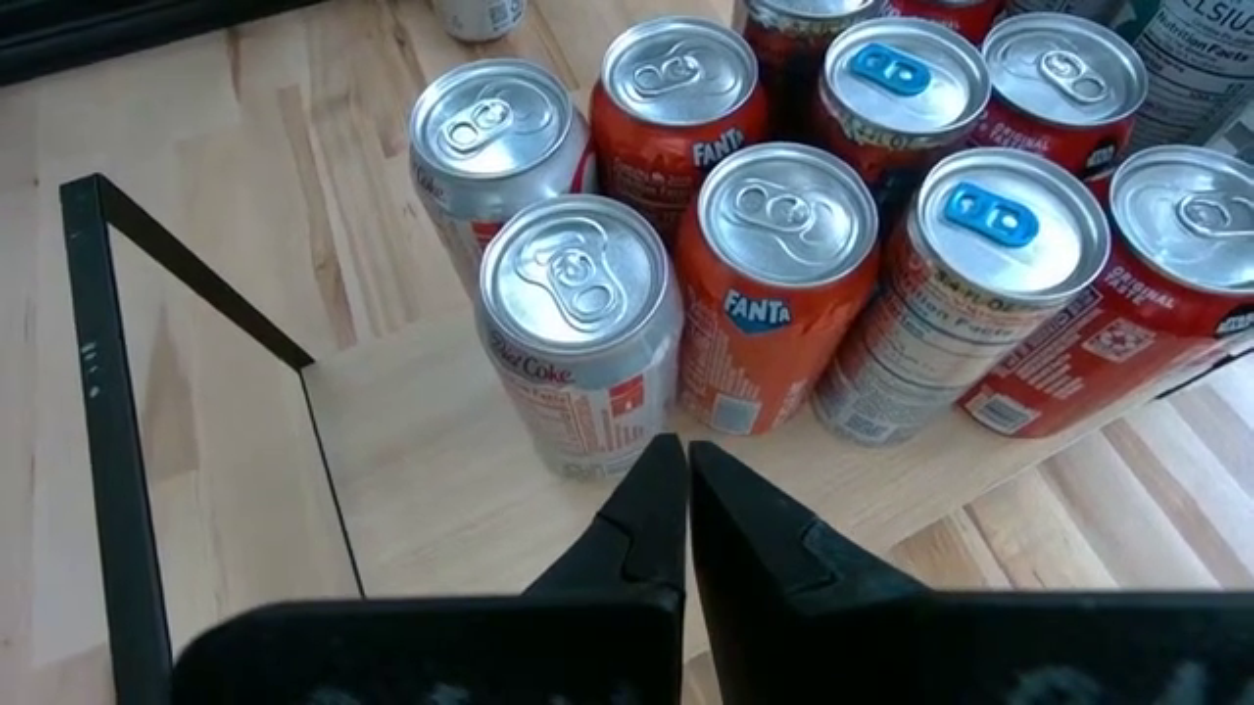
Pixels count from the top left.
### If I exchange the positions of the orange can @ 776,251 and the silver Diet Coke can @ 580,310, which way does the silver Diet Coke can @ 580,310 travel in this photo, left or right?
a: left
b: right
b

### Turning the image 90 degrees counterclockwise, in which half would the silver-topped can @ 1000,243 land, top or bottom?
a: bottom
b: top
b

